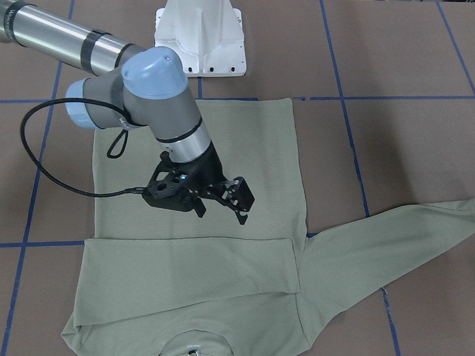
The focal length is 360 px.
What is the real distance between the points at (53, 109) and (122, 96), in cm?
58.5
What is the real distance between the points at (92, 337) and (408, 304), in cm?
67.0
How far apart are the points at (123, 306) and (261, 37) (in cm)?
86.0
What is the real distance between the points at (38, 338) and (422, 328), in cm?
79.9
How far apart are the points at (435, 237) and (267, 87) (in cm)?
57.9
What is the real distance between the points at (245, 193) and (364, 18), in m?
0.896
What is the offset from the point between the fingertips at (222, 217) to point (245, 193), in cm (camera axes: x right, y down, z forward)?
3.9, -4.4, -8.5
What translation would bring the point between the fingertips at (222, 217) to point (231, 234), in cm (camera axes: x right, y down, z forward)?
1.9, 5.1, 15.9
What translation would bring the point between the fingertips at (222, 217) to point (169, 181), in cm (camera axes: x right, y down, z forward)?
-7.6, -6.2, -14.7
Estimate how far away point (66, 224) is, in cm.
83.6
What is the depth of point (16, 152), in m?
0.903
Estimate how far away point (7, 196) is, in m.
0.852
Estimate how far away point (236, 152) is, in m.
0.928
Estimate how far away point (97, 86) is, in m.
0.505
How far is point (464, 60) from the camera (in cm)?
111.3
